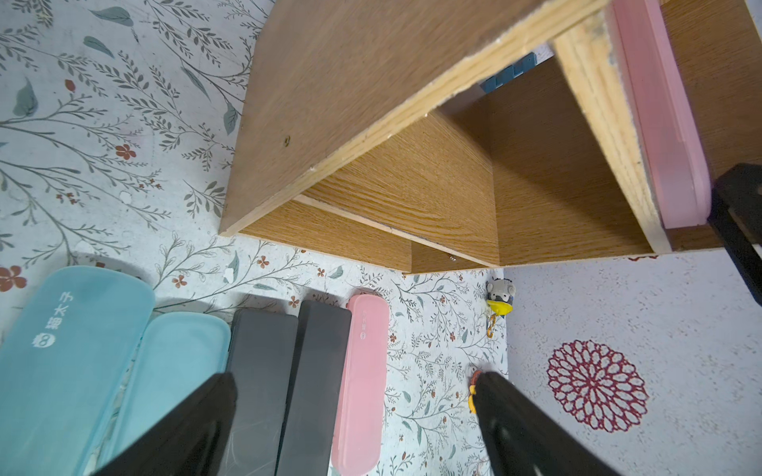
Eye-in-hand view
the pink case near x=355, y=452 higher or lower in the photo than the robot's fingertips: Lower
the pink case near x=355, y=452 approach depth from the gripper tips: 138 mm
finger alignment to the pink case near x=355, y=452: Left 9 mm, down 324 mm
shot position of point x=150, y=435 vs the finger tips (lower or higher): Lower
